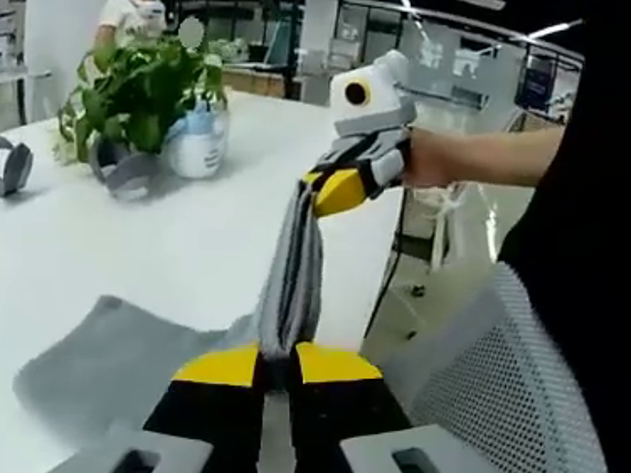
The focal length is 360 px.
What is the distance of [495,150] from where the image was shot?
347 mm

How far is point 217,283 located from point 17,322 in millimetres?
265

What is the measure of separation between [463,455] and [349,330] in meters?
0.368

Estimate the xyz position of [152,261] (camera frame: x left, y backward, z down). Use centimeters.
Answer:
(22.4, -45.9, 4.0)

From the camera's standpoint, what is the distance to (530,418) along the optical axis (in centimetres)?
15.9

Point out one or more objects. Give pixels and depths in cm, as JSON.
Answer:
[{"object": "grey towel", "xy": [110, 361], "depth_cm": 30.2}]

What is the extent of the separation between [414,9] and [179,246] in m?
5.973

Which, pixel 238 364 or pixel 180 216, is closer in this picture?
pixel 238 364

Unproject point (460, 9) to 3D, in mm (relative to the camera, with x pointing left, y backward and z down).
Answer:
(-2463, -4597, -3569)

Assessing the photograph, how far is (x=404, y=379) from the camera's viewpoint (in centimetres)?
30.3

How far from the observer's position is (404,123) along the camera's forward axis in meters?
0.315

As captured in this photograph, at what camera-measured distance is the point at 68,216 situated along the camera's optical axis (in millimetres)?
502

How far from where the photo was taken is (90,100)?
1.900 feet

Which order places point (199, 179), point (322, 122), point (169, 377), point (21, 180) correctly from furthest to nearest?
point (322, 122)
point (199, 179)
point (21, 180)
point (169, 377)

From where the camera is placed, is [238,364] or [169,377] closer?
[238,364]

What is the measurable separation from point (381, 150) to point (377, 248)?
319 millimetres

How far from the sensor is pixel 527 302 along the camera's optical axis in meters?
0.203

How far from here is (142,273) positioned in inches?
16.96
